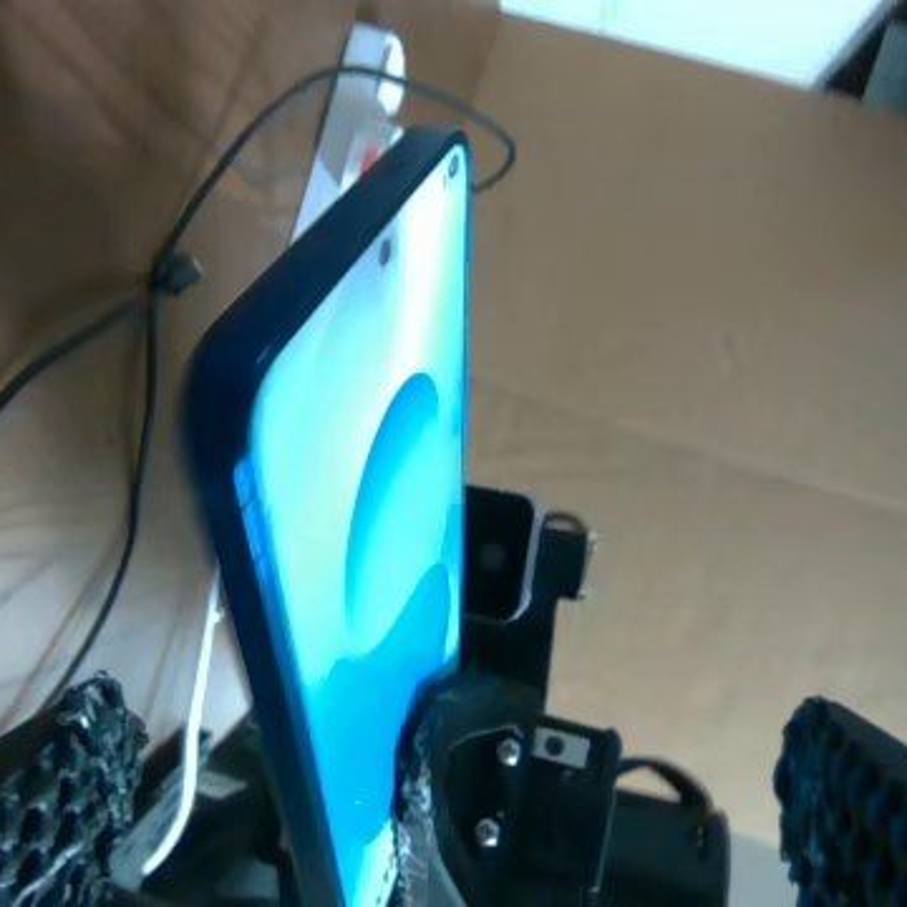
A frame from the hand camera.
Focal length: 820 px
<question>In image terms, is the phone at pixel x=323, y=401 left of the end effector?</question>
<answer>yes</answer>
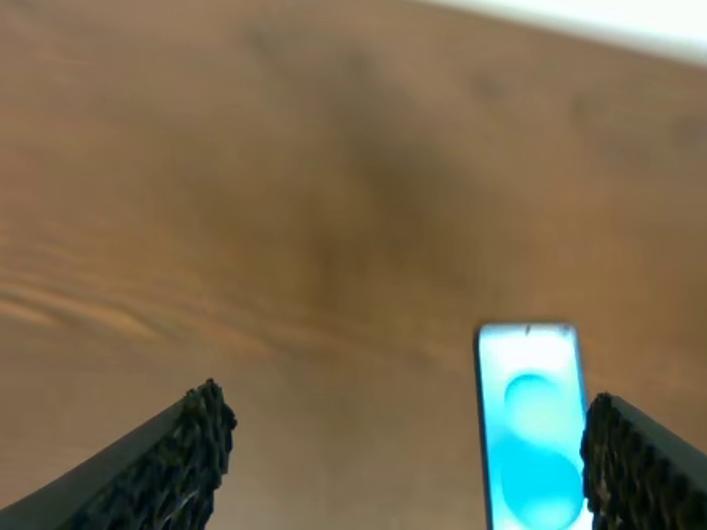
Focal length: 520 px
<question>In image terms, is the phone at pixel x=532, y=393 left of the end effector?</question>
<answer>no</answer>
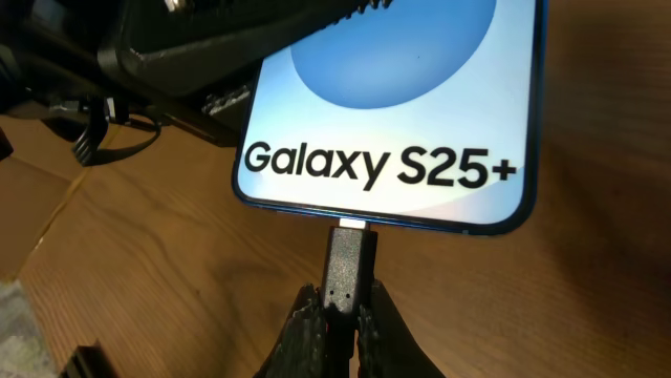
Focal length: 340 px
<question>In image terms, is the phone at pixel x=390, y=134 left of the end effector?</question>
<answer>no</answer>
